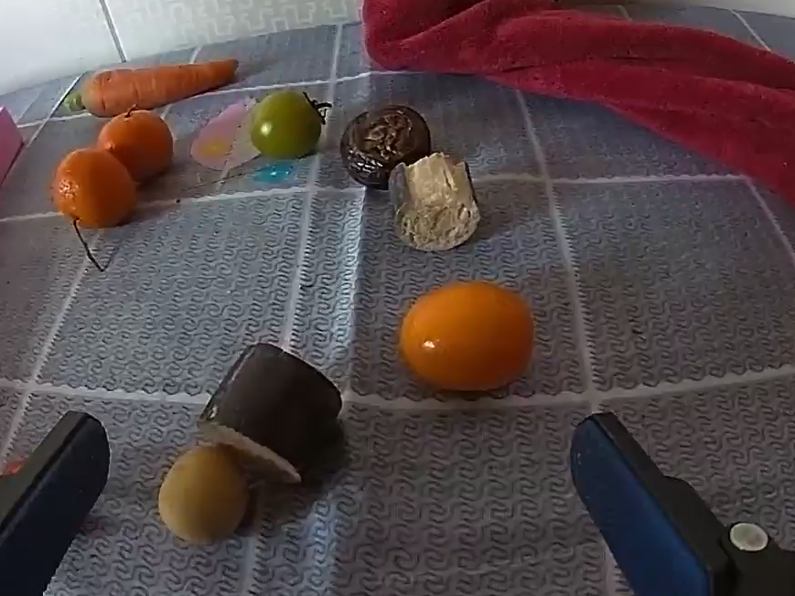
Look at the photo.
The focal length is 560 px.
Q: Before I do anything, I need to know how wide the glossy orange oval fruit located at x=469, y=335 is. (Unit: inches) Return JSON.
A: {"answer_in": 1.6}
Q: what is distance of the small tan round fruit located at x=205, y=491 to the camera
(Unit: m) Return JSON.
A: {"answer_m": 0.139}
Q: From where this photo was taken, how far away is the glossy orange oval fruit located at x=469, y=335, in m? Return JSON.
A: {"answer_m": 0.154}
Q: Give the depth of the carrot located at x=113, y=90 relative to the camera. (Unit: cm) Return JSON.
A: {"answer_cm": 31.9}
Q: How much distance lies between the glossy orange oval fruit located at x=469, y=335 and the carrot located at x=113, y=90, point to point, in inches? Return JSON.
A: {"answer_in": 10.7}
